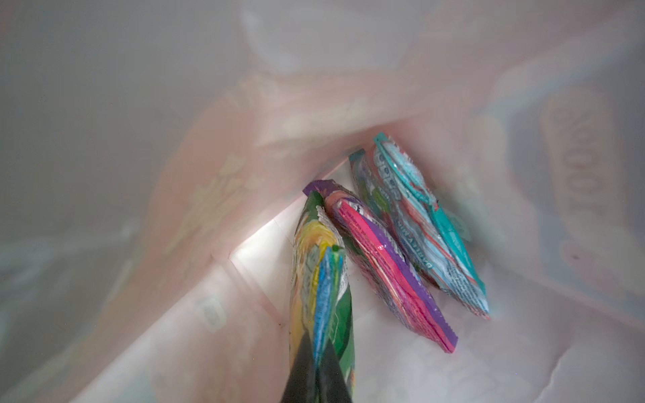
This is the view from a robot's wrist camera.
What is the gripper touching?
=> It seems to be touching the yellow and green packet
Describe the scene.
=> The camera looks down into a pale bag or similar container with faint printing showing on its sides. A few shiny, colorful wrapped packets lie at the bottom, in shades of teal, pink, purple, yellow and green. A dark gripper tip reaches in from the bottom edge of the view.
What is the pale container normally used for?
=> Holding or carrying things
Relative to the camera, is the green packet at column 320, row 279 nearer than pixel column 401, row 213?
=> Yes
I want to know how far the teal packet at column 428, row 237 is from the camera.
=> Around 0.182 m
